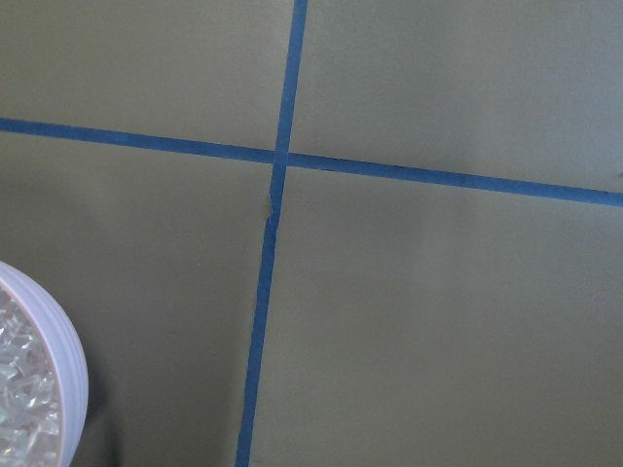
- straight-line distance the spot at x=226, y=208 to the spot at x=473, y=22 (millimetres): 235
- 3D dist the spot at x=23, y=279 to the spot at x=537, y=213 (millimetres): 350
- distance from camera to the spot at x=226, y=208 (millimetres): 339
- the spot at x=190, y=166 depth from viewpoint (millimetres): 339
